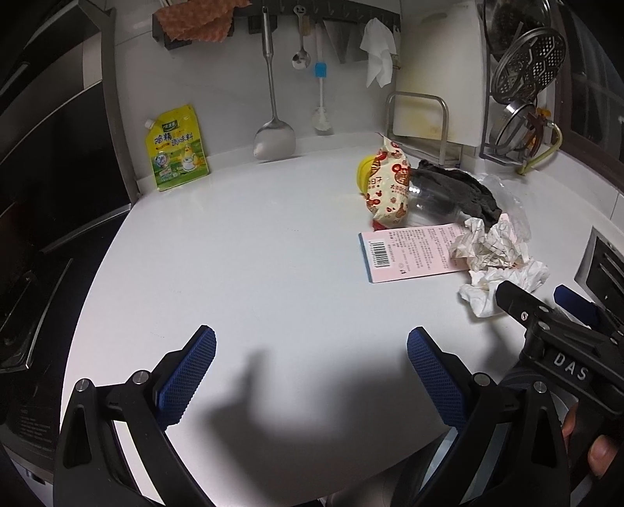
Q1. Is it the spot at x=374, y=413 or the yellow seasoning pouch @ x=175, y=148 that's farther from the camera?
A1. the yellow seasoning pouch @ x=175, y=148

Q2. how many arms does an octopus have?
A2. eight arms

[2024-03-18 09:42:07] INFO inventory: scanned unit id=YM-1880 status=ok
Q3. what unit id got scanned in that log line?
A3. the scanned unit id is YM-1880.

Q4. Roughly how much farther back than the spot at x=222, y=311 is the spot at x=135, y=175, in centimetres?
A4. 23.8 centimeters

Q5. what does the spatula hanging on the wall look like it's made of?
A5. shiny metal, probably steel

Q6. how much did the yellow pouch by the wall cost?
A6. i can't tell what it cost from the photo.

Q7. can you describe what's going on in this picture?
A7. it's a view past black gripper jaws of a white kitchen counter with a yellow pouch, some crumpled tissues and wrappers, and utensils hanging along the wall.

